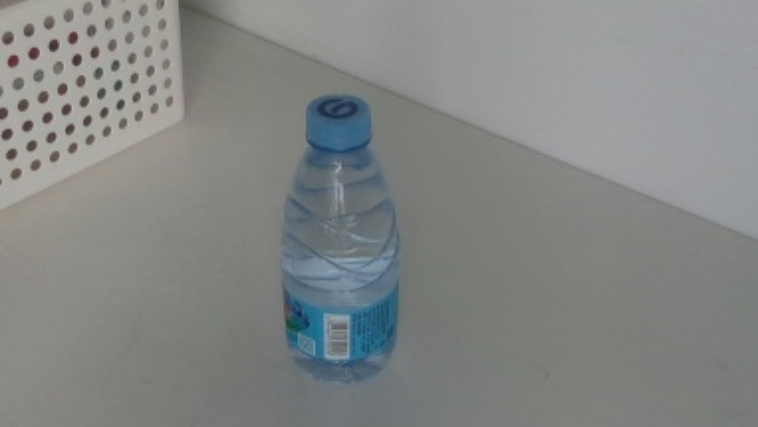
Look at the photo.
Determine the physical width of the blue cap.
[1] 0.030 m
[2] 0.015 m
Answer: [1] 0.030 m
Camera distance of the bottle at (x=340, y=239)?
[1] 1.209 m
[2] 0.275 m
[3] 0.450 m
[4] 0.738 m
Answer: [3] 0.450 m
How wide is the bottle at (x=340, y=239), for grasping purposes?
[1] 0.096 m
[2] 0.060 m
Answer: [2] 0.060 m
Along the viewing direction, how far away is the blue cap?
[1] 0.425 m
[2] 0.241 m
Answer: [1] 0.425 m
